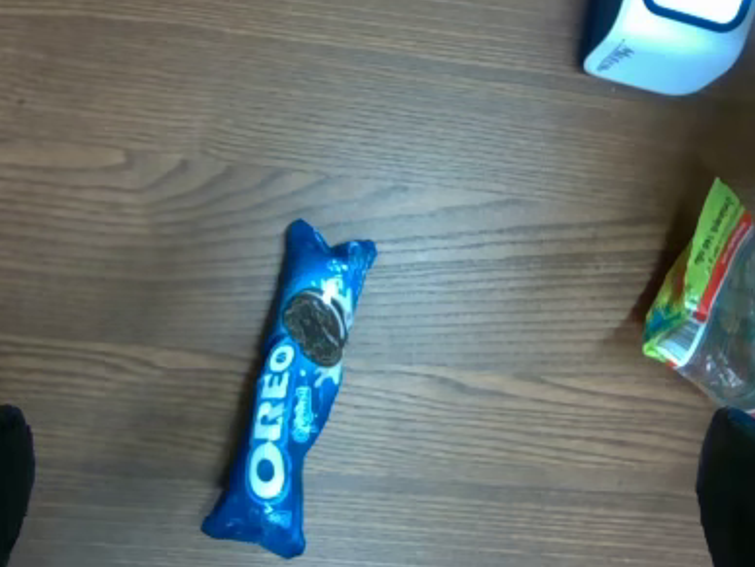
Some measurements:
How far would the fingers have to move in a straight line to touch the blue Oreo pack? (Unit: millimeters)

301 mm

